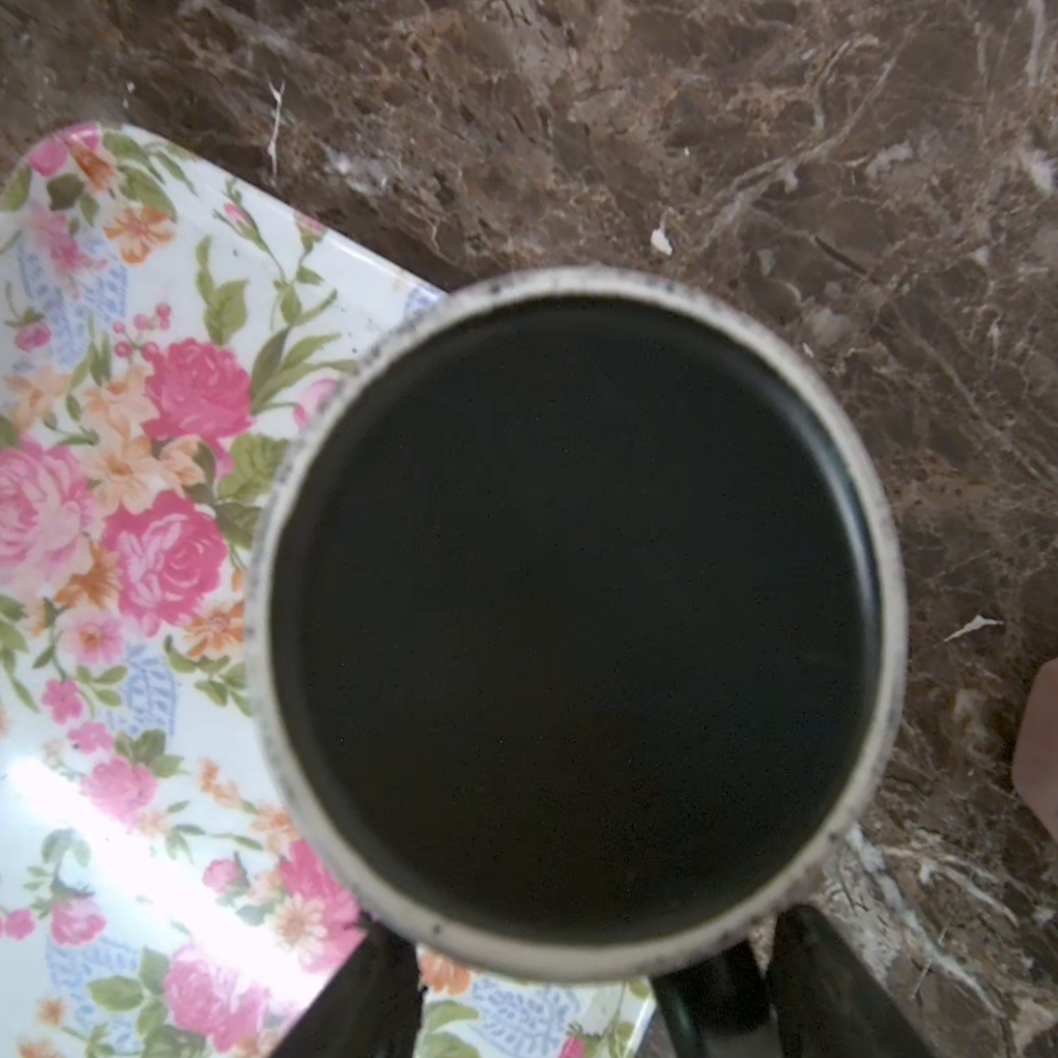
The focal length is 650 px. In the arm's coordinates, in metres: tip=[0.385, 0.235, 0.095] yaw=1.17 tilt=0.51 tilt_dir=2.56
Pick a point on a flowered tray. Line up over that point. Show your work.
Flowered tray: pixel (15, 920)
Going straight down, the gripper lands at: (562, 785)
Gap right in the image ~ -0.133 m
Gap up in the image ~ -0.026 m
Image right, in the arm's axes = (cos(yaw), sin(yaw)) = (cos(1.17), sin(1.17)) = (0.390, 0.921)
Image up, in the arm's axes = (-sin(yaw), cos(yaw)) = (-0.921, 0.390)
Move = gap right * image right + gap up * image up = -0.133 * (0.390, 0.921) + (-0.026) * (-0.921, 0.390) = (-0.028, -0.133) m
New position = tip + move = (0.385, 0.235) + (-0.028, -0.133) = (0.357, 0.102) m
Length of the move = sqrt((-0.028)**2 + (-0.133)**2) = 0.136 m
Lined up before moving (within 0.02 m)? 0.136 >= 0.02, so no
